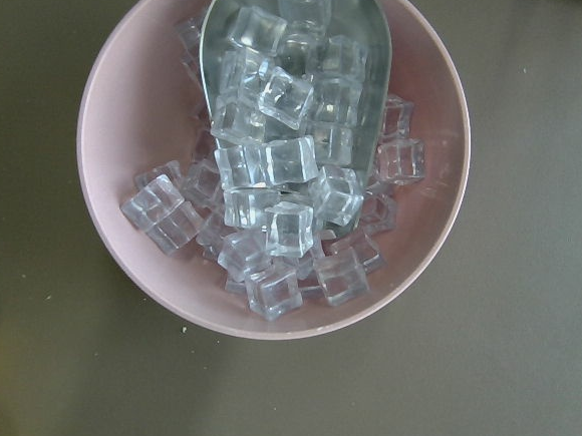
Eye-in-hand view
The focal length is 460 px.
[request] Depth estimate for the spot at (265, 272), please.
[reply] 25 cm
[request] Depth estimate for the spot at (490, 46), please.
[reply] 33 cm
[request] Depth estimate for the spot at (38, 389), please.
[reply] 33 cm
[request] Depth estimate for the spot at (562, 198), please.
[reply] 33 cm
[request] Depth estimate for the spot at (21, 423), please.
[reply] 33 cm
[request] Depth estimate for the spot at (447, 422), please.
[reply] 33 cm
